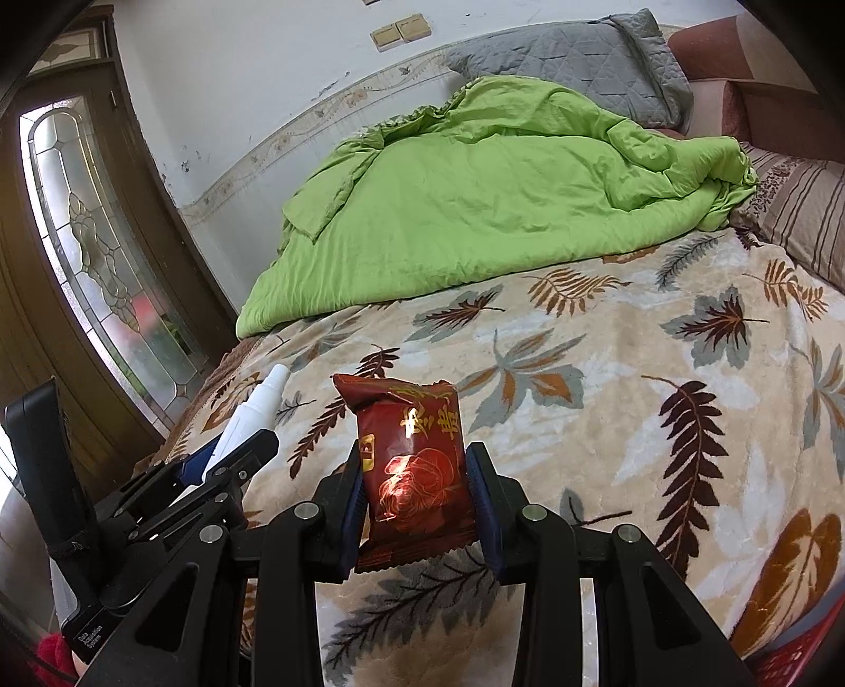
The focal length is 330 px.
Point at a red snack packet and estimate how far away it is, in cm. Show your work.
Pixel: (409, 425)
Endpoints: (363, 471), (463, 458)
Apparent span = √((463 − 363)² + (471 − 458)²) = 101 px
True span ≈ 3.2 cm
Depth = focal length × true span ÷ apparent span = 330 × 3.2 ÷ 101 = 10.5 cm
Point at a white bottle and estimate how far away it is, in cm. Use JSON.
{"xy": [256, 414], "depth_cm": 18.7}
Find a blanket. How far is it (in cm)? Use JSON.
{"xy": [667, 390], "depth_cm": 22.0}
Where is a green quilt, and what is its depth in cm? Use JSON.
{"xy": [517, 175], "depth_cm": 55.8}
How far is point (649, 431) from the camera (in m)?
0.202
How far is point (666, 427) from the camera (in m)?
0.195
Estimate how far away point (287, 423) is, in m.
0.415
